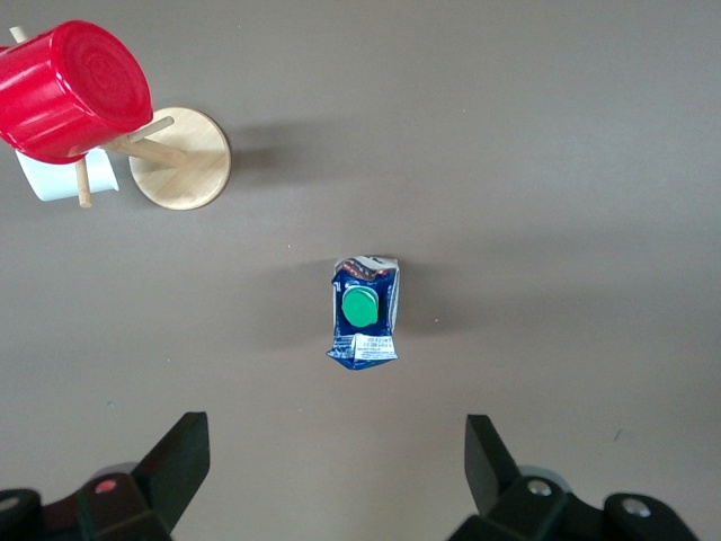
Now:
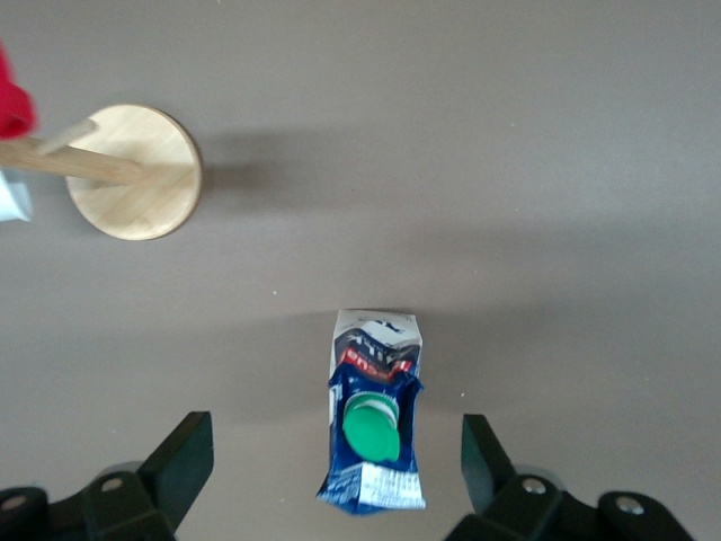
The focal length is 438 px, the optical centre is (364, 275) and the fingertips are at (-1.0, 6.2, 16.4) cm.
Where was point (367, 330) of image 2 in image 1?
[358, 260]
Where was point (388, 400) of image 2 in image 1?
[371, 290]
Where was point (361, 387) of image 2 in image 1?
[353, 283]
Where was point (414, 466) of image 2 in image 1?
[389, 332]
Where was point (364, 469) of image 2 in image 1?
[357, 338]
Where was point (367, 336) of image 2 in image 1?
[358, 262]
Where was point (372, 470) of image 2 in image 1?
[362, 338]
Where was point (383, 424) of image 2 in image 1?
[367, 301]
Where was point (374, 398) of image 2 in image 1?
[361, 288]
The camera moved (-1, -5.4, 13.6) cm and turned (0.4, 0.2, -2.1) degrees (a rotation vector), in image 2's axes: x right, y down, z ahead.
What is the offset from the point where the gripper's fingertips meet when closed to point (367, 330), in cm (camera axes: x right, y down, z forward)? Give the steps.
In image 1: (358, 260)
Lens distortion: small
Without the rotation = (358, 260) rotated by (-0.4, -0.2, 2.1) degrees = (357, 263)
Disparity in y = 263 − 330 = -67 px
Pixels from centre = 263 − 275 = -12 px
Depth = (focal length × move down − pixels from centre × move ahead) ÷ disparity = (438 × (-5.4) − (-12) × 13.6) ÷ (-67) = (-2365.2 − (-163.2)) ÷ (-67) = -2202 ÷ (-67) = 32.9 cm
Right of the camera = (x − centre x) × depth ÷ focal length = (367 − 364) × 32.9 ÷ 438 = 0.2 cm
Down from the camera = (y − centre y) × depth ÷ focal length = (330 − 275) × 32.9 ÷ 438 = 4.1 cm
From the fingertips = (right, down, depth) − fingertips = (0.2, 4.1, 32.9) − (-1.0, 6.2, 16.4) = (1.2, -2.1, 16.5) cm
Between the fingers? no
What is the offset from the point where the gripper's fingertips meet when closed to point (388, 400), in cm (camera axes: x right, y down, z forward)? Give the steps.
In image 1: (371, 290)
Lens distortion: small
Without the rotation = (371, 290) rotated by (-0.4, -0.2, 2.1) degrees = (369, 293)
Disparity in y = 293 − 400 = -107 px
Pixels from centre = 293 − 275 = 18 px
Depth = (focal length × move down − pixels from centre × move ahead) ÷ disparity = (438 × (-5.4) − 18 × 13.6) ÷ (-107) = (-2365.2 − 244.8) ÷ (-107) = -2610 ÷ (-107) = 24.4 cm
Right of the camera = (x − centre x) × depth ÷ focal length = (388 − 364) × 24.4 ÷ 438 = 1.3 cm
Down from the camera = (y − centre y) × depth ÷ focal length = (400 − 275) × 24.4 ÷ 438 = 7.0 cm
From the fingertips = (right, down, depth) − fingertips = (1.3, 7.0, 24.4) − (-1.0, 6.2, 16.4) = (2.3, 0.8, 8.0) cm
Between the fingers? no
